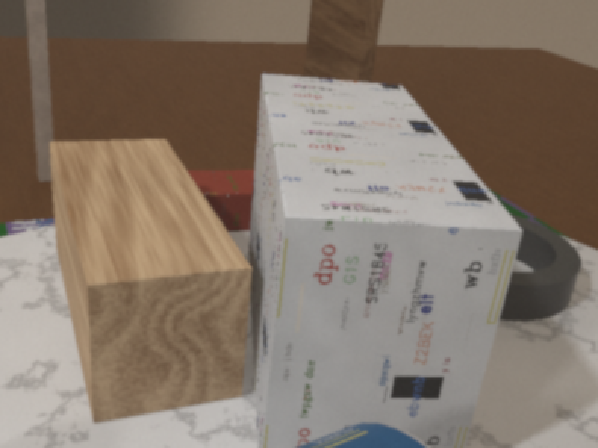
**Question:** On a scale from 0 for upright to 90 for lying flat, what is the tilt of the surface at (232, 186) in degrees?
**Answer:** 88 degrees

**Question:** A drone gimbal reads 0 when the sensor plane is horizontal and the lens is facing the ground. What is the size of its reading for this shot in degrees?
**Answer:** 65 degrees

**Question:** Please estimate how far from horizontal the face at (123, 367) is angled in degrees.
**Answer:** 90 degrees

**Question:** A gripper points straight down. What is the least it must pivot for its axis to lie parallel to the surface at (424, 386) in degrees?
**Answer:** 0 degrees

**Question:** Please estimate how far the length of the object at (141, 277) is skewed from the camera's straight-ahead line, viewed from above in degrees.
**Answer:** 25 degrees

